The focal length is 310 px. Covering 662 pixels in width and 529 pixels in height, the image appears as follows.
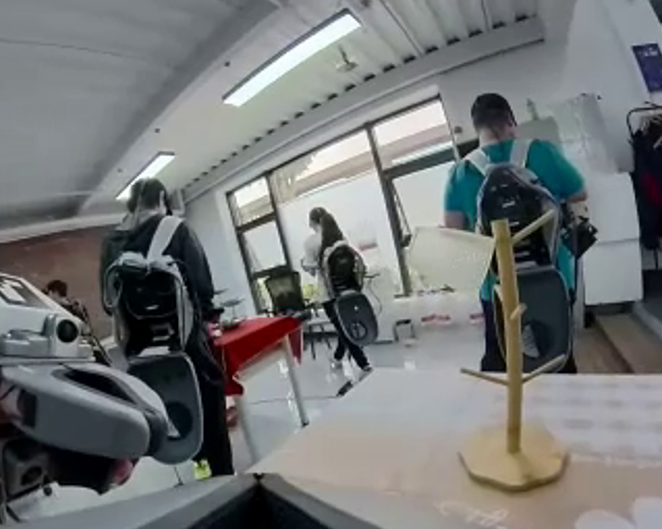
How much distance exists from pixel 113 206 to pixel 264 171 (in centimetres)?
247.9

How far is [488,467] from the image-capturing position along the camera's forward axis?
375mm

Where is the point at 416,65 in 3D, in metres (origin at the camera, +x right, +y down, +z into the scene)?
(0.959, -2.147, 3.244)

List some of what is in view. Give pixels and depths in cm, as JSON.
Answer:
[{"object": "tree", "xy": [515, 366], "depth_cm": 39.2}]

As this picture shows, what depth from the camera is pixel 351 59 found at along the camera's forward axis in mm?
3059

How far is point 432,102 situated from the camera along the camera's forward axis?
3623 mm

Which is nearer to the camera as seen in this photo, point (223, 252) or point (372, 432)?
point (372, 432)

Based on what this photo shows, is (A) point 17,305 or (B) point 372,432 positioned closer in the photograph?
(A) point 17,305

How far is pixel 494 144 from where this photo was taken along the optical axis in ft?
4.552

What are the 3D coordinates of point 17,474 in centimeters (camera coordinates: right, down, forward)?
(-18.7, 12.0, 10.2)

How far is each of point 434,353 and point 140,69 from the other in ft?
11.578

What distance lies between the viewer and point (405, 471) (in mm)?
415

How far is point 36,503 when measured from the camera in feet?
3.646

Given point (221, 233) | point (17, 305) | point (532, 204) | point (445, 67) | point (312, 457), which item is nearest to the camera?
point (17, 305)

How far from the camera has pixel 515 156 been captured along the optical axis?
4.323ft

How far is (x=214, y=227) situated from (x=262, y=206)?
36.18 inches

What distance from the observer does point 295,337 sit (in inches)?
81.70

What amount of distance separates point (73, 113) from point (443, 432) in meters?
3.330
